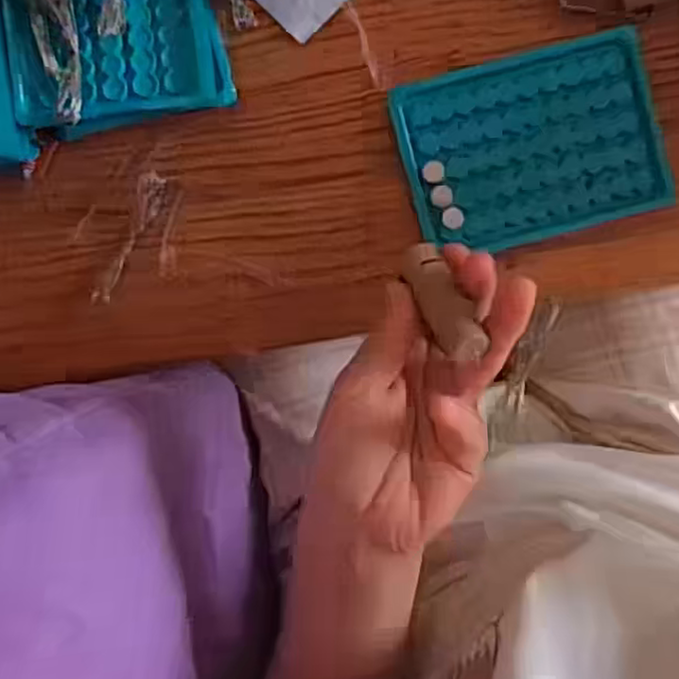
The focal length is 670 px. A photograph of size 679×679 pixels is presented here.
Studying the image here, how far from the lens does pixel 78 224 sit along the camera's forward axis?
0.36 m

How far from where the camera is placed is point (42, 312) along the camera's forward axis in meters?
0.36

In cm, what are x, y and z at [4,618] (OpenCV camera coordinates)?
(-10.5, 8.6, 23.2)

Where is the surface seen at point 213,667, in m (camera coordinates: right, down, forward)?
(-0.061, 0.159, 0.359)

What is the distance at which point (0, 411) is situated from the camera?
0.32 metres

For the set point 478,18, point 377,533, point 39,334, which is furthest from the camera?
point 39,334

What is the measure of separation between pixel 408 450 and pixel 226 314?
0.14m

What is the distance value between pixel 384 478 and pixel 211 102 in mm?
203

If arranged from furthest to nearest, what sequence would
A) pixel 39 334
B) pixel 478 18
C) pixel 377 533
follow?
1. pixel 39 334
2. pixel 478 18
3. pixel 377 533

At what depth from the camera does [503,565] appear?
1.129 ft

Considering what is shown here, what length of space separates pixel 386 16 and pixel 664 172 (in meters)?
0.17

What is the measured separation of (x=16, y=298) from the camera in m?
0.36

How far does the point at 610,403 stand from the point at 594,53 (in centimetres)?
19.1

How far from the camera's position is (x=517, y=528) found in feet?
1.14

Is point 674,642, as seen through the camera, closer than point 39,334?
Yes

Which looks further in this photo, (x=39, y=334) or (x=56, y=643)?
(x=39, y=334)

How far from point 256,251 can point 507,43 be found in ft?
0.56

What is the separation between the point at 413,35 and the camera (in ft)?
1.09

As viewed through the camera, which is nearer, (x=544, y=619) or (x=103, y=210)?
(x=544, y=619)

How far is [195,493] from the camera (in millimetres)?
352

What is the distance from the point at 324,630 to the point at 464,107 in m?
0.26

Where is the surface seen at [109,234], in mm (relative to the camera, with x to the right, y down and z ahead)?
(-120, -57, 357)

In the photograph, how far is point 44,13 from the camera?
311 mm
